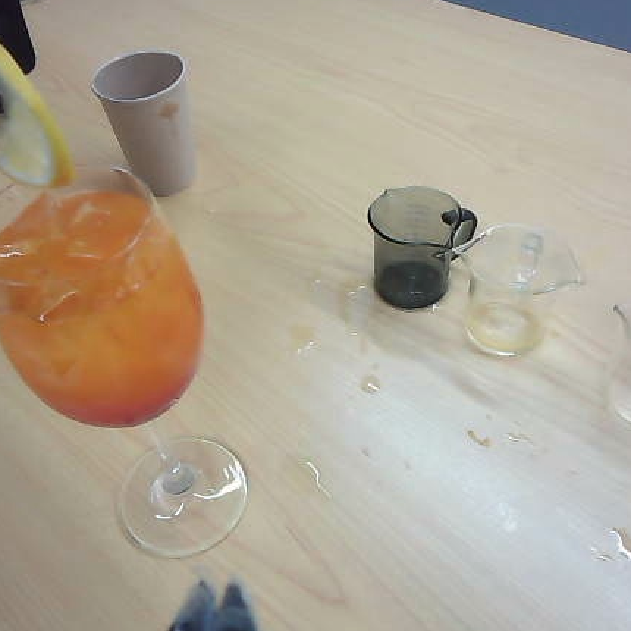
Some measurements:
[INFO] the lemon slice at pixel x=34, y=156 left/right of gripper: left
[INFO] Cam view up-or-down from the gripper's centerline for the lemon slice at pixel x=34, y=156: up
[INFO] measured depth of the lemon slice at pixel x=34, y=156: 23 cm
